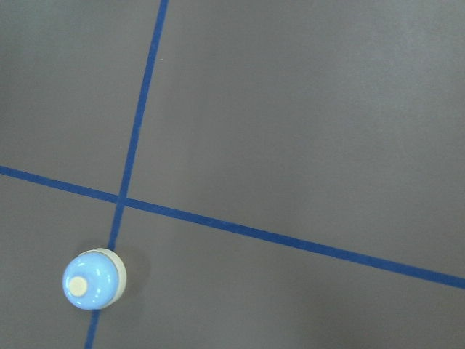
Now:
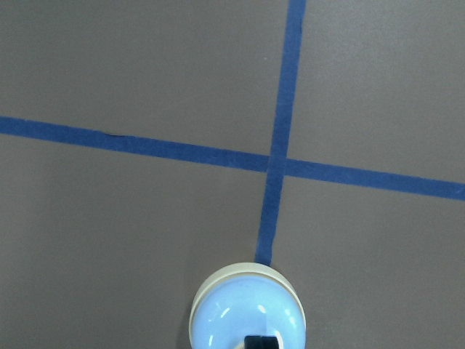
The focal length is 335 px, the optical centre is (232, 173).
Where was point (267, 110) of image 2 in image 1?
[118, 173]
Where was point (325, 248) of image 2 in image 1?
[139, 244]
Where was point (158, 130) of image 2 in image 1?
[70, 179]
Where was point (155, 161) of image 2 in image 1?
[68, 194]
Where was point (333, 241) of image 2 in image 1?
[143, 242]
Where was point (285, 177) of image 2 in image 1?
[125, 206]
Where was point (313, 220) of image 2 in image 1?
[134, 230]
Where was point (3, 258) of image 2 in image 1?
out of view
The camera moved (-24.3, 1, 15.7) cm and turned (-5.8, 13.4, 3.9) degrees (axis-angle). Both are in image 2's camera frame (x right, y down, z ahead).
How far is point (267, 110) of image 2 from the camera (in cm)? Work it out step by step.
Same point in image 1: (118, 173)
Lens distortion: small
Without the rotation = (118, 173) rotated by (5.8, -13.4, -3.9) degrees = (19, 148)
Shift in x = 19 - 267 = -248 px
Pixels from centre = 19 - 232 = -213 px
Depth = (focal length * move right - pixels from centre * move ahead) / shift = (335 * (-24.3) - (-213) * 15.7) / (-248) = (-8140.5 - (-3344.1)) / (-248) = -4796.4 / (-248) = 19.3 cm
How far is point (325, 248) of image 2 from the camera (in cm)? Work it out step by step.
Same point in image 1: (139, 244)
Lens distortion: small
Without the rotation = (139, 244) rotated by (5.8, -13.4, -3.9) degrees = (54, 224)
Shift in x = 54 - 325 = -271 px
Pixels from centre = 54 - 232 = -178 px
Depth = (focal length * move right - pixels from centre * move ahead) / shift = (335 * (-24.3) - (-178) * 15.7) / (-271) = (-8140.5 - (-2794.6)) / (-271) = -5345.9 / (-271) = 19.7 cm
